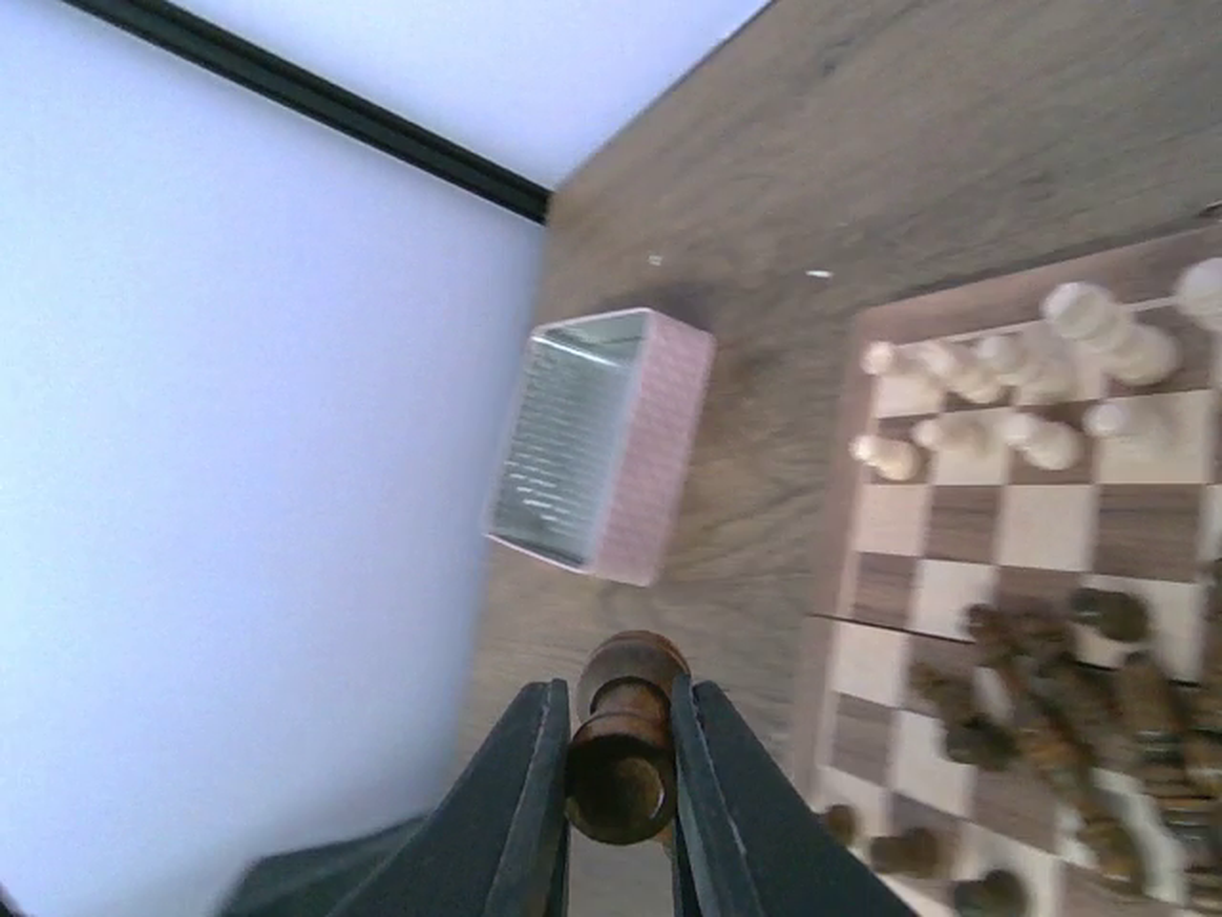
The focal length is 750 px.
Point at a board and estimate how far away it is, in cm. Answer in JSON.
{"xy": [1007, 533], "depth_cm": 26.4}
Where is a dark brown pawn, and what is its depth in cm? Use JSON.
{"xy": [1117, 616], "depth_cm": 21.4}
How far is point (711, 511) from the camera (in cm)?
44.5
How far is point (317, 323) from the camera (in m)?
0.706
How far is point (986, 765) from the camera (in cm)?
24.0
